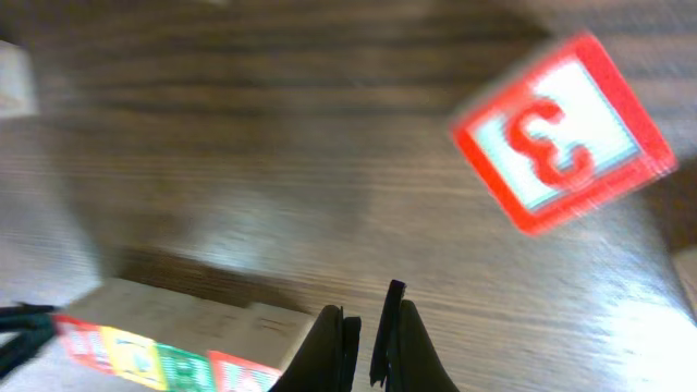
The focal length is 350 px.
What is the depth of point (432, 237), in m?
0.12
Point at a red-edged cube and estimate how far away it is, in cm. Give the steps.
Pixel: (562, 145)
Endpoints: (515, 73), (601, 203)
Span in the image = sqrt((601 - 515)**2 + (203 - 73)**2) = 156 px
Real span ~ 3.2 cm
Depth = focal length * real span / span in the image = 350 * 3.2 / 156 = 7.2 cm
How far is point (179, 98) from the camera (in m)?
0.13
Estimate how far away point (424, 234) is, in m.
0.12
